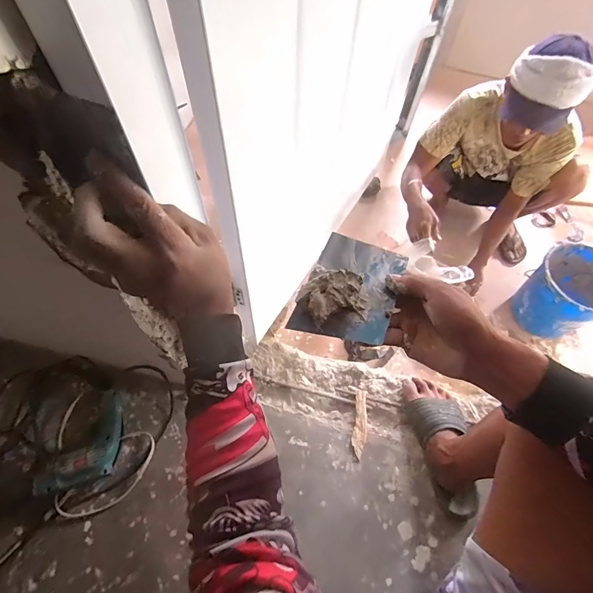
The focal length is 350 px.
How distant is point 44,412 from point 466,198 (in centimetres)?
145.0

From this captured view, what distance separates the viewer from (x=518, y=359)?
32.2cm

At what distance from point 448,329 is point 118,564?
0.766 meters

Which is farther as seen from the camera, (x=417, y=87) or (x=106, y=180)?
(x=417, y=87)

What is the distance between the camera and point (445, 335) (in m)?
0.344

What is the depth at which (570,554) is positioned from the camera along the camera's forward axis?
38.3 cm

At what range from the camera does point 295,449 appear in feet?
2.564

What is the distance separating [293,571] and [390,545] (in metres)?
0.559

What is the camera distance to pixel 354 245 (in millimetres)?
428

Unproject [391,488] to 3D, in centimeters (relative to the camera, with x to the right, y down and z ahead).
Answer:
(20.3, 41.0, 75.4)

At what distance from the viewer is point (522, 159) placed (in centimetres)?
110.5

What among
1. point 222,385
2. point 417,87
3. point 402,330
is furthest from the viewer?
point 417,87

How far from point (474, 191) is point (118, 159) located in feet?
4.254

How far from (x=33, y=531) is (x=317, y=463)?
58.3cm

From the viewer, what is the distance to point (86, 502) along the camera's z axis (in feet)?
2.379

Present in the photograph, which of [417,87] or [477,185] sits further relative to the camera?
[417,87]

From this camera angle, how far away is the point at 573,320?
109.5cm

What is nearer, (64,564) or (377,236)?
(64,564)

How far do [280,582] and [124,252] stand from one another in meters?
0.269

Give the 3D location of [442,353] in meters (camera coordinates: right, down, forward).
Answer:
(0.143, 0.056, 0.347)

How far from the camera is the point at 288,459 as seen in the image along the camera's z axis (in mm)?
772

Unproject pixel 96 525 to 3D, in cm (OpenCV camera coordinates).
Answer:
(-40.0, 45.9, 70.9)

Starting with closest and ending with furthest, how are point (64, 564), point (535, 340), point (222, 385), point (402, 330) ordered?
point (222, 385), point (402, 330), point (64, 564), point (535, 340)
